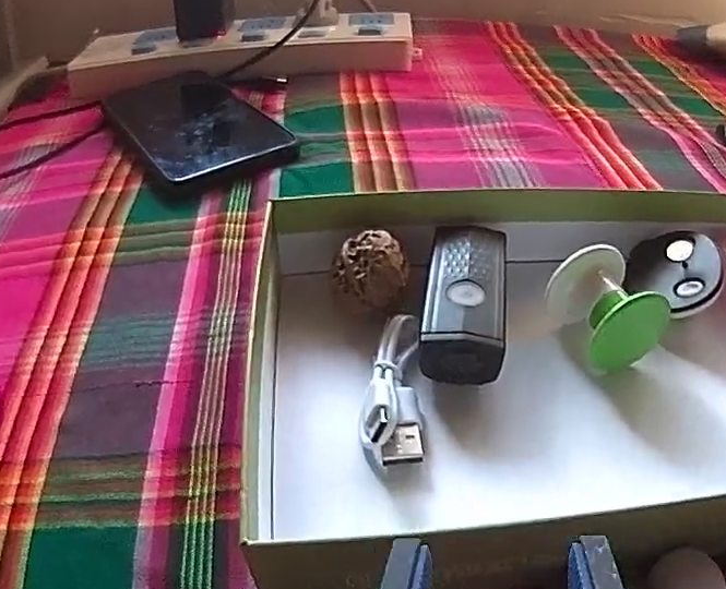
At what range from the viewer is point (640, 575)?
149 mm

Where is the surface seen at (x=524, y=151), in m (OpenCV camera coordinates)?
(0.086, -0.081, 0.359)

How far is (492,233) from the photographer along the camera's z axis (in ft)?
0.813

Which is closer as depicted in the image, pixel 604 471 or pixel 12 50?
pixel 604 471

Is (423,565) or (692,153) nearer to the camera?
(423,565)

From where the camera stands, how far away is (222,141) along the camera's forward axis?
1.159 ft

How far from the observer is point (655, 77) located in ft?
1.568

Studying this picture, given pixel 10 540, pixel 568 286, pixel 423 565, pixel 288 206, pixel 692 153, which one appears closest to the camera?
pixel 423 565

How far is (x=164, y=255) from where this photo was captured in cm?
28.8

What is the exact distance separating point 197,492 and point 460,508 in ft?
0.258

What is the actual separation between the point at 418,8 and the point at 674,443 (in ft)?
1.673

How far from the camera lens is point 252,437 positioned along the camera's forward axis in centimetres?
17.2

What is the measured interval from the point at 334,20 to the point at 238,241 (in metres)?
0.259

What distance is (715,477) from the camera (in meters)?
0.183

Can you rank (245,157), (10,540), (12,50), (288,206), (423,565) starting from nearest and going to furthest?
(423,565), (10,540), (288,206), (245,157), (12,50)

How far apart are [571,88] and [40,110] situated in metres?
0.386

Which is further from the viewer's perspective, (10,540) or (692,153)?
(692,153)

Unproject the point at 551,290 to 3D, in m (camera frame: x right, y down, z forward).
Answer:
(0.064, -0.002, 0.224)

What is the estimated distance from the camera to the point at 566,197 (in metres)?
0.252

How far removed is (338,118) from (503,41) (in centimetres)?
21.6

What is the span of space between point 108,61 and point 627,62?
402 millimetres

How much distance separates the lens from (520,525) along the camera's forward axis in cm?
13.6

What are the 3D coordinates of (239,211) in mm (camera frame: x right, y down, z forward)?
(-58, -39, 311)
